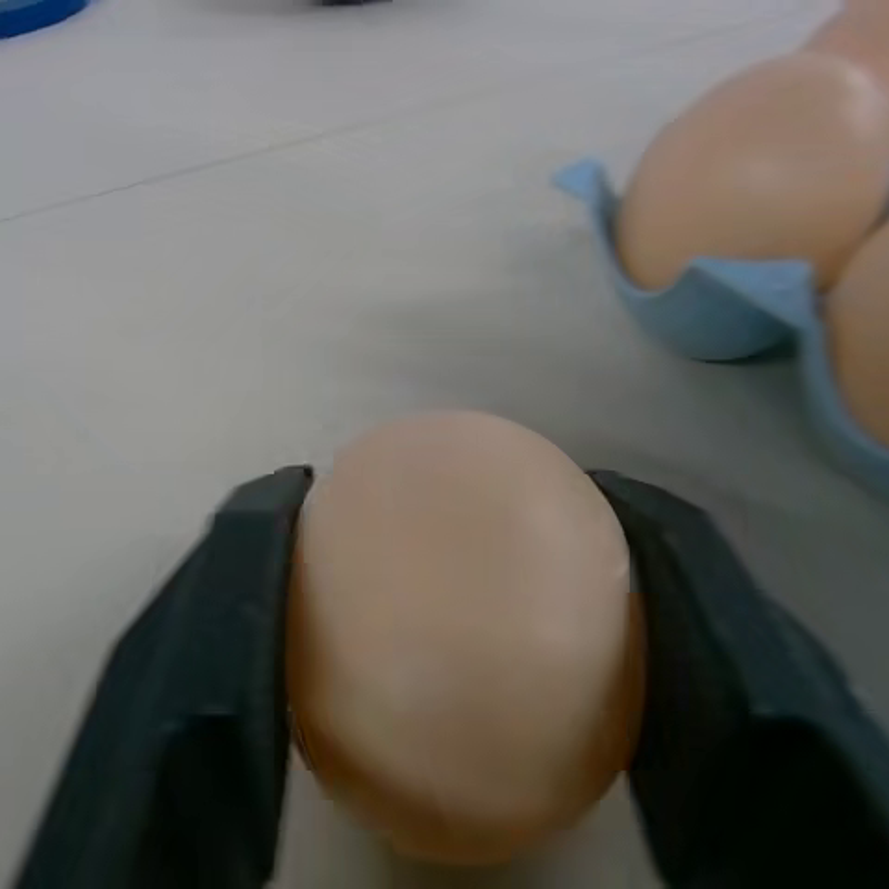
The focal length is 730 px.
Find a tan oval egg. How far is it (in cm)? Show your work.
Pixel: (776, 167)
Edges: (755, 68), (757, 258)
Apparent size = sqrt((757 - 755)^2 + (258 - 68)^2) = 190 px
True size ≈ 3.4 cm
Depth = focal length * true size / apparent size = 730 * 3.4 / 190 = 13.1 cm
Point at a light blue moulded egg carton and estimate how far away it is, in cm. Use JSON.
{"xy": [756, 291], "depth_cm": 12.1}
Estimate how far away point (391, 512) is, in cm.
7.7
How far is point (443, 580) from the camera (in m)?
0.071
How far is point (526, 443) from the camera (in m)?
0.084
